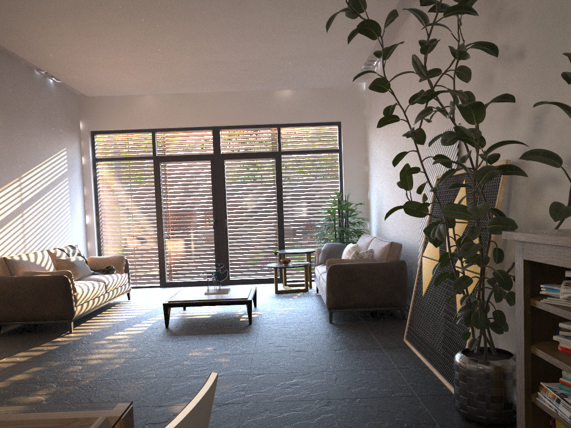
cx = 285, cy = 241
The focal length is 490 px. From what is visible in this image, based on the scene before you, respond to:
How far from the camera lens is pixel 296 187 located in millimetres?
9124

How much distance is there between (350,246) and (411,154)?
179cm

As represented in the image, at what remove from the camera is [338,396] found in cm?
347

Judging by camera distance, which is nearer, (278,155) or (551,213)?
(551,213)

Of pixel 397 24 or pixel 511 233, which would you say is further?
pixel 397 24

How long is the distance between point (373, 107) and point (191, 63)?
3064 mm

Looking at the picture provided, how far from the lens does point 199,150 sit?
907cm

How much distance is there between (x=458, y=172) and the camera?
13.6 feet

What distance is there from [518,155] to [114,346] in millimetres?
4085

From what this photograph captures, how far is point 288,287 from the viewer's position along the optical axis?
8213mm

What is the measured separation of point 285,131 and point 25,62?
4.26m

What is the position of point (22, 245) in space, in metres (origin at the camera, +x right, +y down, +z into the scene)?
(-3.59, 0.06, 6.75)

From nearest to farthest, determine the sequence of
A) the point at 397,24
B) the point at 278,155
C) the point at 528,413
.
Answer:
1. the point at 528,413
2. the point at 397,24
3. the point at 278,155

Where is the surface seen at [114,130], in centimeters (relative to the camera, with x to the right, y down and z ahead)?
(-312, -201, 898)

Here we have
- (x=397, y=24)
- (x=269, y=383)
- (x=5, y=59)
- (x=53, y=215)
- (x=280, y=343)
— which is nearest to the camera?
(x=269, y=383)

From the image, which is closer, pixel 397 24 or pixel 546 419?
pixel 546 419

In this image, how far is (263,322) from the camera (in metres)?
5.88

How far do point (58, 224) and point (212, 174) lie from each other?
2.74 m

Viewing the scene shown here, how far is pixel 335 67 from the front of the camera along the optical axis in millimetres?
7337

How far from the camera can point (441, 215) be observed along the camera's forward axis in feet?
14.5

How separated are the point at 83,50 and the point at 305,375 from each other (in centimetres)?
491

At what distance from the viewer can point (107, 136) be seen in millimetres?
9049

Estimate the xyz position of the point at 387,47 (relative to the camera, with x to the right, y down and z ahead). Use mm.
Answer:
(730, -1381, 3521)
